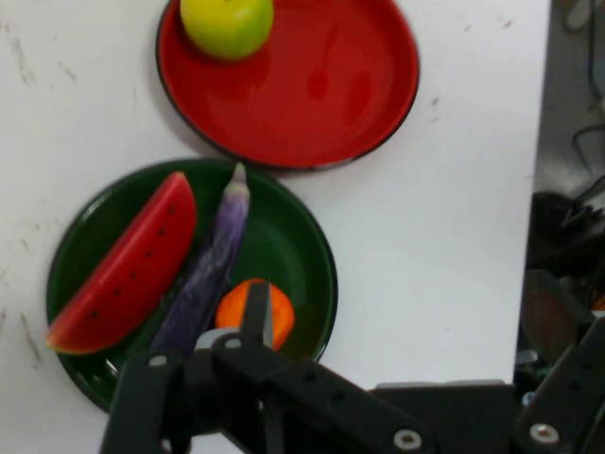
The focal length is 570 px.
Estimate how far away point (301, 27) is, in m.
0.582
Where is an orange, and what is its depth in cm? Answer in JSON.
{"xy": [230, 312], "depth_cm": 43.2}
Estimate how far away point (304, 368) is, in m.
0.117
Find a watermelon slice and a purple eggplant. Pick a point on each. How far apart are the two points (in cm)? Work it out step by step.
Watermelon slice: at (125, 288), depth ≈ 42.0 cm
Purple eggplant: at (198, 297), depth ≈ 44.0 cm
Difference across the image ≈ 5.1 cm
Depth difference = 44.0 - 42.0 = 2.0 cm
Straight-line distance = √(difference across the image² + depth difference²) = √(5.1² + 2.0²) = 5.5 cm
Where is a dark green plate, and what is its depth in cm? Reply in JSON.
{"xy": [286, 251], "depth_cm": 49.1}
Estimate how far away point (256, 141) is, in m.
0.529
